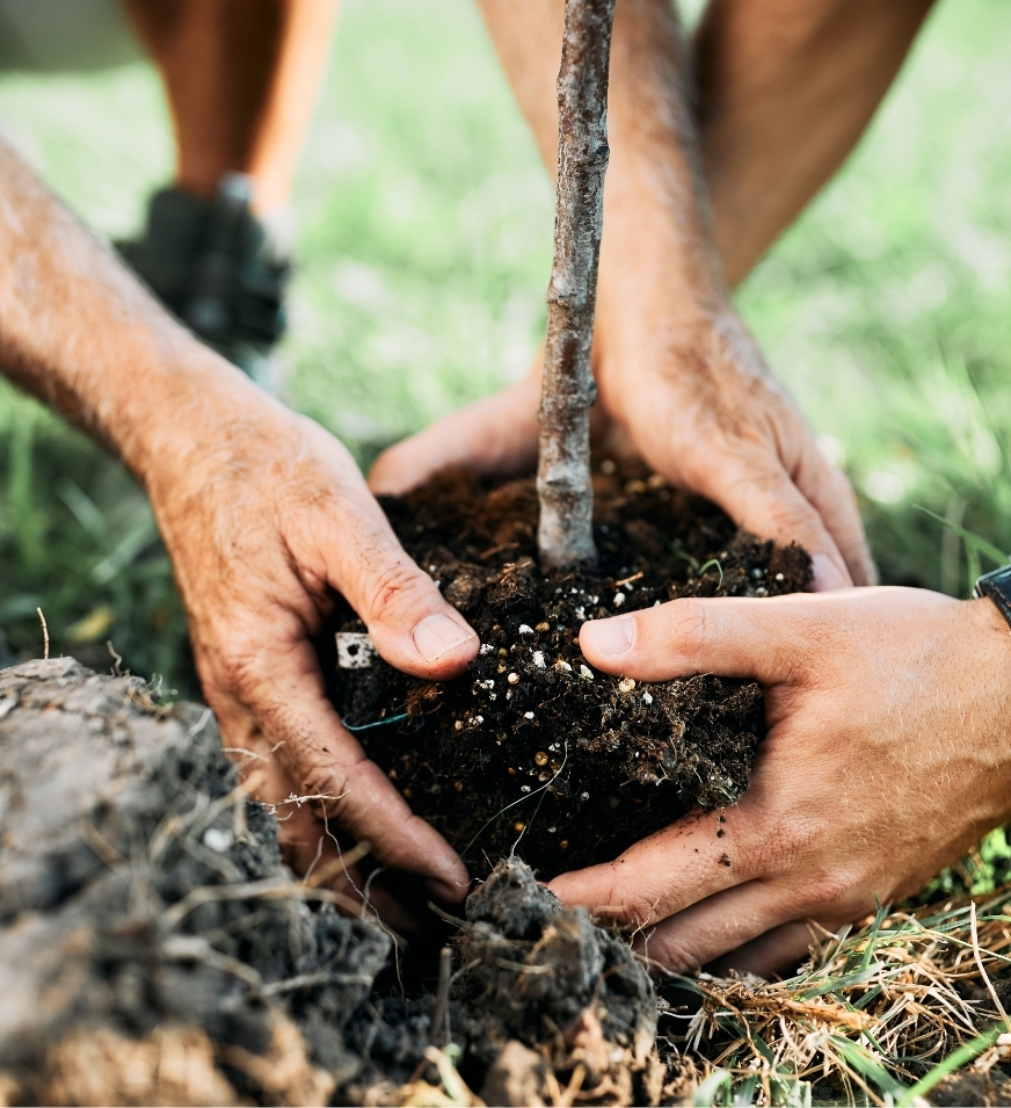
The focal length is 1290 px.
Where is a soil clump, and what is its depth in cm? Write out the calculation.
Pixel: (542, 685)
Opposite edges: (392, 779), (795, 545)
Apparent size = sqrt((795 - 392)^2 + (779 - 545)^2) = 466 px
Actual size ≈ 15.5 cm
Distance = focal length * actual size / apparent size = 1290 * 15.5 / 466 = 42.9 cm
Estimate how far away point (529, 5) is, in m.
0.569
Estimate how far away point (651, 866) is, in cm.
41.8
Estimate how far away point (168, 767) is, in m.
0.336
